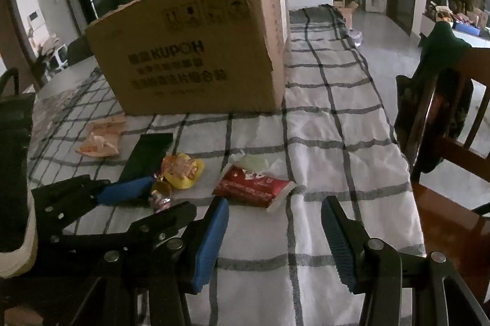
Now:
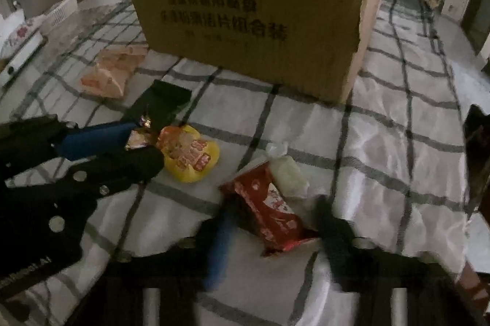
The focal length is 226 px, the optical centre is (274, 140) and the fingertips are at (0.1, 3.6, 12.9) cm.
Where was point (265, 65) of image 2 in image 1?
[218, 100]
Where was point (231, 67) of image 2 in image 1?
[195, 110]
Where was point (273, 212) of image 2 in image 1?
[254, 180]
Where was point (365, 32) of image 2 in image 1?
[275, 57]
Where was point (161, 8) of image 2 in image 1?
[133, 79]
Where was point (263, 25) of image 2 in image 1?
[210, 73]
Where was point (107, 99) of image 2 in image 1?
[106, 159]
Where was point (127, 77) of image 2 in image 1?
[118, 138]
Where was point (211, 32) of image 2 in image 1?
[175, 88]
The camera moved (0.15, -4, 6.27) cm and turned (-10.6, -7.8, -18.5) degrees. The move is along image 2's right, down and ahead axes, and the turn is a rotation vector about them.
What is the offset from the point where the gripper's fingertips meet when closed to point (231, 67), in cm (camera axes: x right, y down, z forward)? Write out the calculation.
Same point in image 1: (195, 110)
Lens distortion: small
With the camera's turn undone = (195, 110) rotated by (10.6, 7.8, 18.5) degrees = (245, 49)
Parallax in y = 49 - 67 = -18 px
Pixels from centre = 49 - 140 = -91 px
Depth = (focal length * move down - pixels from centre * move ahead) / parallax = (226 * (-4) - (-91) * 6.27) / (-18) = (-904 - (-570.57)) / (-18) = -333.43 / (-18) = 18.5 cm
Right of the camera ≈ -3.8 cm
Down from the camera ≈ -6.3 cm
Offset = (right, down, depth) - fingertips = (-3.8, -6.3, 18.5) - (0.1, 3.6, 12.9) = (-3.9, -9.9, 5.6) cm
Would the fingertips close on that exact spot? no
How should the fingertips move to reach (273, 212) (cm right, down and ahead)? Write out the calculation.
Same point in image 1: (254, 180)
Lens distortion: small
With the camera's turn undone = (254, 180) rotated by (10.6, 7.8, 18.5) degrees = (280, 135)
Parallax in y = 135 - 212 = -77 px
Pixels from centre = 135 - 140 = -5 px
Depth = (focal length * move down - pixels from centre * move ahead) / parallax = (226 * (-4) - (-5) * 6.27) / (-77) = (-904 - (-31.35)) / (-77) = -872.65 / (-77) = 11.3 cm
Right of the camera = (x - centre x) * depth / focal length = (273 - 274) * 11.3 / 226 = -0.1 cm
Down from the camera = (y - centre y) * depth / focal length = (212 - 140) * 11.3 / 226 = 3.6 cm
Offset = (right, down, depth) - fingertips = (-0.1, 3.6, 11.3) - (0.1, 3.6, 12.9) = (-0.2, 0.0, -1.6) cm
Would the fingertips close on that exact spot? yes
